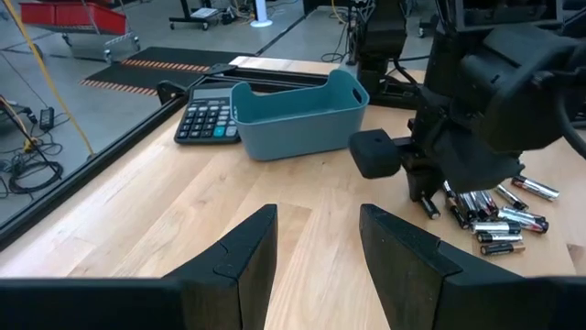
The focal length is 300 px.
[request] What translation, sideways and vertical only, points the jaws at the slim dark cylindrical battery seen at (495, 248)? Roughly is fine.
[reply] Right 0.21 metres / down 0.13 metres.
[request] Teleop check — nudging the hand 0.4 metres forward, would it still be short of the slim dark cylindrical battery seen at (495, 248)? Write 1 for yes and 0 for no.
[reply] 0
